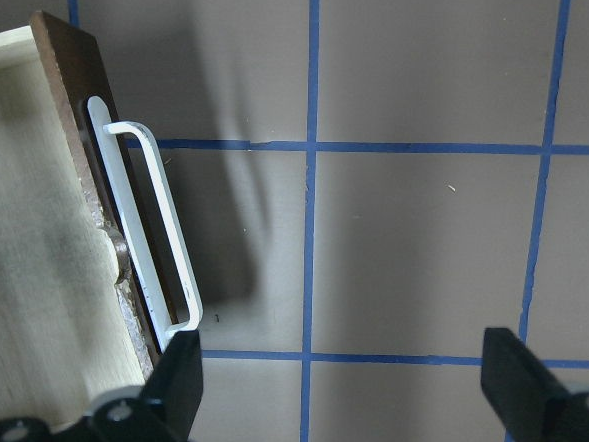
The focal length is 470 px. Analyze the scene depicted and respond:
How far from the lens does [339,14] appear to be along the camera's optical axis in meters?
0.452

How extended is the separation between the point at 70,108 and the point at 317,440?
1.464 ft

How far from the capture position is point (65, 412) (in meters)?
0.423

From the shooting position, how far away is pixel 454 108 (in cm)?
46.3

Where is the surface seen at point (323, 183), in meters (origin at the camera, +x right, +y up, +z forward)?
(0.030, 0.039, 0.489)

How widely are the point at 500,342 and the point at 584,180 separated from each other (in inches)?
16.48

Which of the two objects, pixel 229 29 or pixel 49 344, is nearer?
pixel 49 344

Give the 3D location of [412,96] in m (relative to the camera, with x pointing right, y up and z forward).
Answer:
(0.117, 0.124, 0.464)

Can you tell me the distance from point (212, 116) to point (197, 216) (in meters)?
0.106

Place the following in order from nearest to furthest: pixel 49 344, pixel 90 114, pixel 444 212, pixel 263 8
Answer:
pixel 90 114, pixel 49 344, pixel 263 8, pixel 444 212

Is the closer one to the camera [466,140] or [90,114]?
[90,114]

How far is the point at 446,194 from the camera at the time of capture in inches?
18.96

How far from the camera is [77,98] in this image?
312 mm

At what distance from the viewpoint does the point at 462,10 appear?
17.43 inches

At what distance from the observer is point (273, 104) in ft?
1.558

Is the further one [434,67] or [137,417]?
[434,67]

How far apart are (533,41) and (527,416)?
43.3cm

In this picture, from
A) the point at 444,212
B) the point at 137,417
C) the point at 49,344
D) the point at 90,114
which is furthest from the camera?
the point at 444,212

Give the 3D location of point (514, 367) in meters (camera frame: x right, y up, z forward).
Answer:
(0.058, -0.038, 0.120)

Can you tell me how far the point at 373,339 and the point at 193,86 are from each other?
0.331m

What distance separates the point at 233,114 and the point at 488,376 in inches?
15.49

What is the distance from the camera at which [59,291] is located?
0.401m

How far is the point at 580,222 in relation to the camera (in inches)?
18.82
